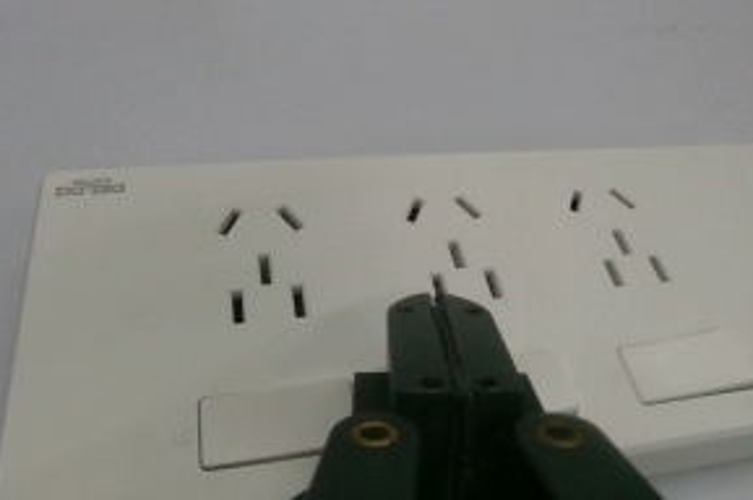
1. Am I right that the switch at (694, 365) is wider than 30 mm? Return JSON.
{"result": false}
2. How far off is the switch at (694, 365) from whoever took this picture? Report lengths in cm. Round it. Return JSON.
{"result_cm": 12}
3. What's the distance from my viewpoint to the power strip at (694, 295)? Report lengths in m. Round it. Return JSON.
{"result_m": 0.13}
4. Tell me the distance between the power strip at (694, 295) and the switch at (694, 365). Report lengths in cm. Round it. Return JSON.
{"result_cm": 2}
